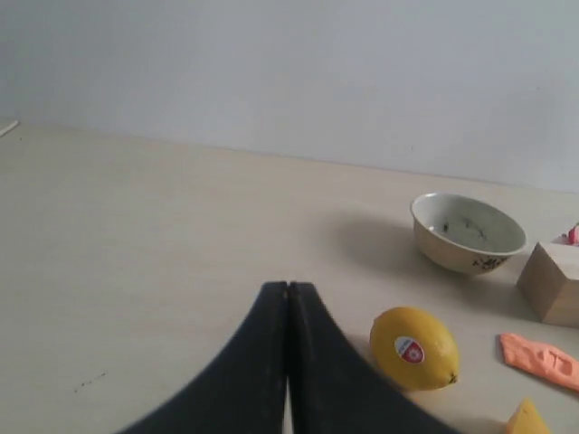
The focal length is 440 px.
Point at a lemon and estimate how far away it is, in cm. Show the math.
Pixel: (414, 350)
Endpoints: (376, 361), (451, 336)
Apparent size = √((451 - 376)² + (361 - 336)²) = 79 px
True size ≈ 6.0 cm
Distance from the camera = focal length × true size / apparent size = 440 × 6.0 / 79 = 33.4 cm
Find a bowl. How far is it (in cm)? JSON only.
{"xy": [465, 235], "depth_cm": 55.2}
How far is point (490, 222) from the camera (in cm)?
54.0
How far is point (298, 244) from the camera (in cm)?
50.6
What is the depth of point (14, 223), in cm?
46.9
